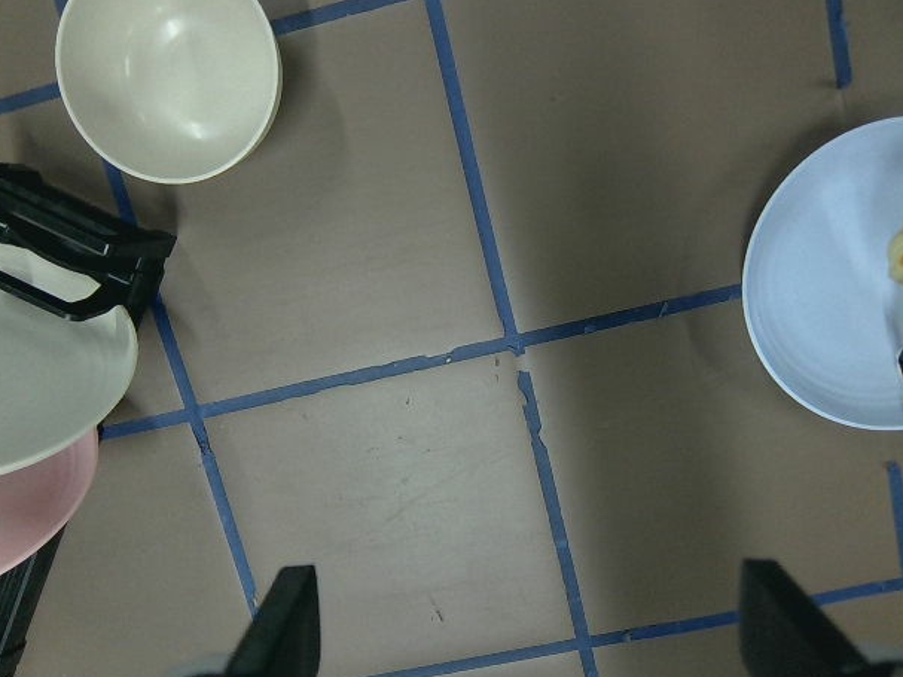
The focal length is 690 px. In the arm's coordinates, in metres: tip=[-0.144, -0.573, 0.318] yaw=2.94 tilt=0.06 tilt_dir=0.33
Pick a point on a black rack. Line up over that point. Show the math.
Black rack: at (34, 216)
Spot straight below the gripper: (513, 347)
Offset right in the picture ≈ -0.285 m
Offset up in the picture ≈ 0.096 m
Picture right, in the arm's axes = (cos(yaw), sin(yaw)) = (cos(2.94), sin(2.94)) = (-0.980, 0.200)
Picture up, in the arm's axes = (-sin(yaw), cos(yaw)) = (-0.200, -0.980)
Move = offset right × picture right + offset up × picture up = -0.285 × (-0.980, 0.200) + 0.096 × (-0.200, -0.980) = (0.260, -0.151) m
Goal = tip + move = (-0.144, -0.573) + (0.260, -0.151) = (0.116, -0.724) m
Length of the move = √(0.260² + (-0.151)²) = 0.301 m
Lined up already (within 0.02 m)? 0.301 ≥ 0.02, so no
